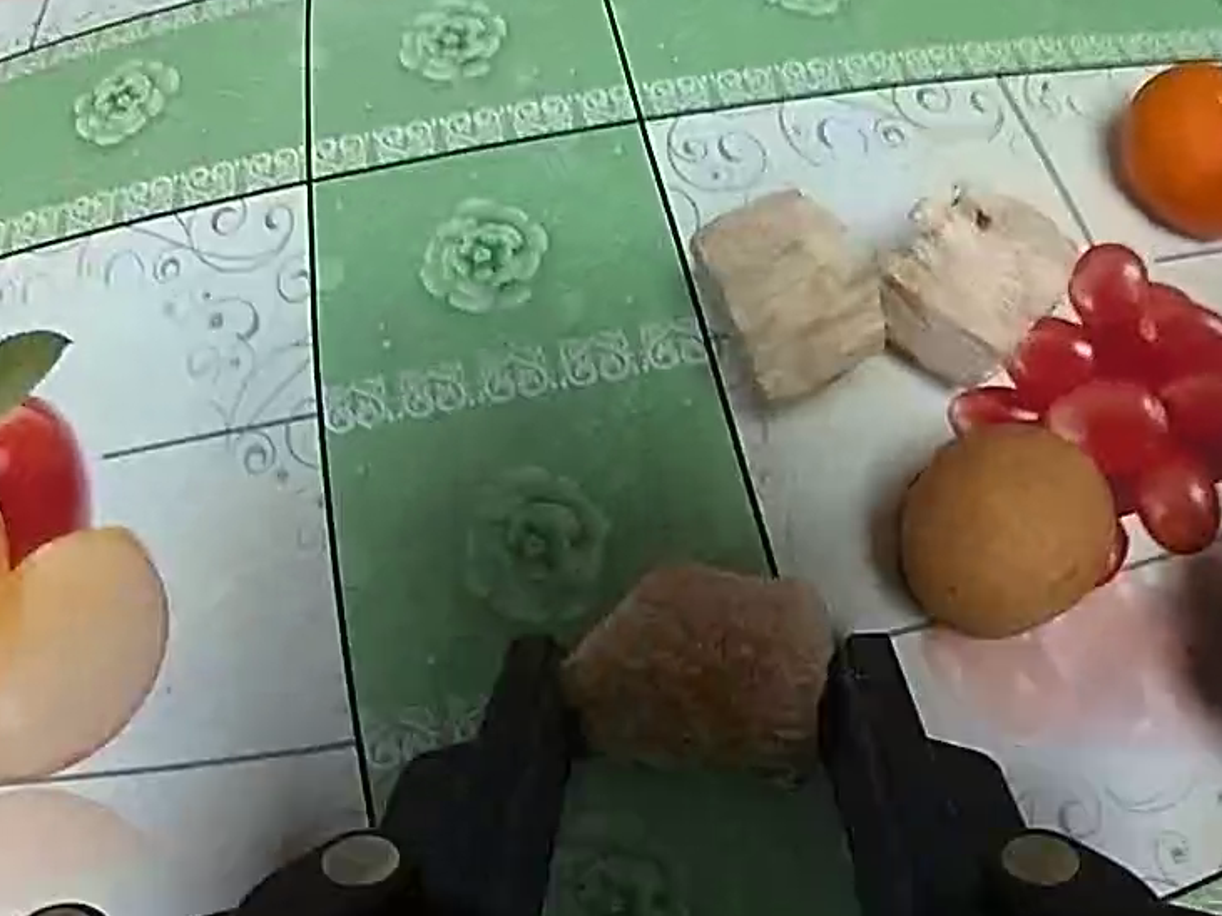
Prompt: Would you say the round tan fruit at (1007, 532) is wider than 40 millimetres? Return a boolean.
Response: false

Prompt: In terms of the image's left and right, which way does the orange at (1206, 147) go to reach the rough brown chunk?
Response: left

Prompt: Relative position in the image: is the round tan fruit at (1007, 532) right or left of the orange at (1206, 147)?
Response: left

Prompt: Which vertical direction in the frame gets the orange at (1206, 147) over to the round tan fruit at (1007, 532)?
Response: down

